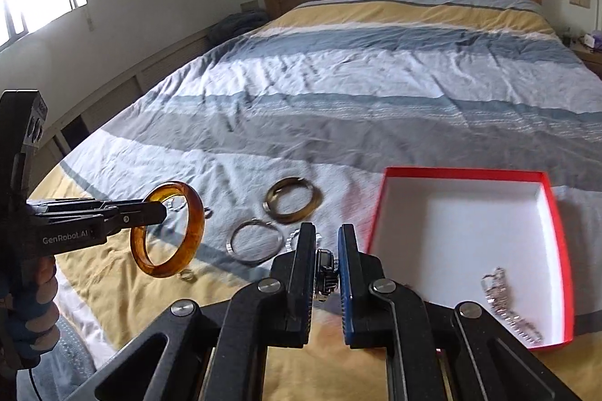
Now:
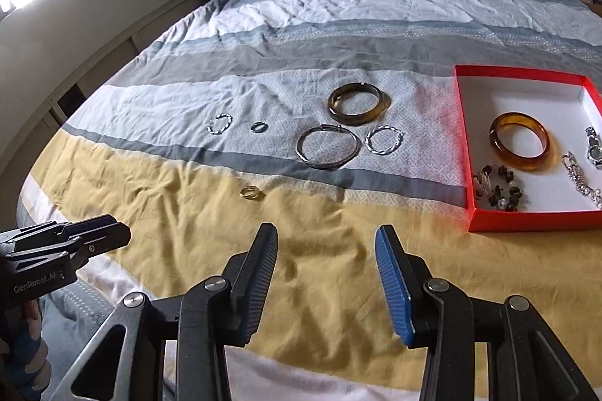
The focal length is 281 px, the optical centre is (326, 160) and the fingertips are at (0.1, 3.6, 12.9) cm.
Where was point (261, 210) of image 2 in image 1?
[191, 292]
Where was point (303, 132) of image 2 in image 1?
[239, 224]
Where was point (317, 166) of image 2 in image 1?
[240, 261]
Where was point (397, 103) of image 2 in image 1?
[326, 204]
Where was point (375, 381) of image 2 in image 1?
out of view
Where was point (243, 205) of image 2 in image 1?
[179, 285]
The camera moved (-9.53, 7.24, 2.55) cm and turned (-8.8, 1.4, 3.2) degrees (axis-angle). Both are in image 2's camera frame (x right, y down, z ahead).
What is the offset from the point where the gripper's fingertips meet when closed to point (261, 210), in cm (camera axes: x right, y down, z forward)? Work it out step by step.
Same point in image 1: (191, 292)
Lens distortion: too large to triangulate
Depth: about 26.8 cm
Right of the camera: about -6.4 cm
Down from the camera: about 4.9 cm
Offset = (right, down, depth) - fingertips = (-6.4, 4.9, 26.8) - (0.1, 3.6, 12.9) = (-6.5, 1.3, 13.9) cm
Between the fingers? no
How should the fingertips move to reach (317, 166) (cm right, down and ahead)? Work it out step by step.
Same point in image 1: (240, 261)
Lens distortion: too large to triangulate
Depth: about 29.8 cm
Right of the camera = (x - centre x) * depth / focal length = (317 - 326) * 29.8 / 281 = -1.0 cm
Down from the camera = (y - centre y) * depth / focal length = (166 - 160) * 29.8 / 281 = 0.6 cm
Offset = (right, down, depth) - fingertips = (-1.0, 0.6, 29.8) - (0.1, 3.6, 12.9) = (-1.1, -3.0, 16.9) cm
Between the fingers? no
